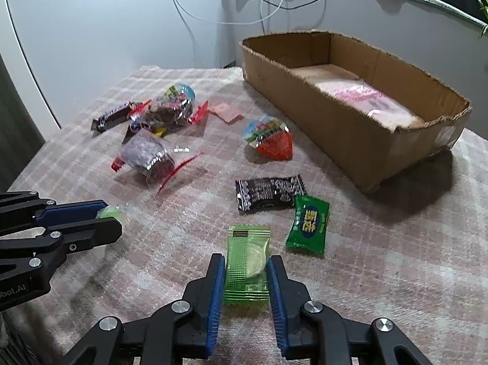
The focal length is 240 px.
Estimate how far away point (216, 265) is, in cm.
10.8
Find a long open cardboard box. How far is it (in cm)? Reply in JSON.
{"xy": [319, 128], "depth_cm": 18.5}
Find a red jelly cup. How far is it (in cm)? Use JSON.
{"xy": [271, 141], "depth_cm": 19.5}
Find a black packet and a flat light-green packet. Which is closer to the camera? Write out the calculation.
Black packet: at (269, 191), depth ~ 16.7 cm
Flat light-green packet: at (248, 262), depth ~ 12.7 cm
Comparison: 12.7 < 16.7
Closer to the camera: flat light-green packet
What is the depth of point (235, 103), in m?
0.269
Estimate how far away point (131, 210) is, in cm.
17.9
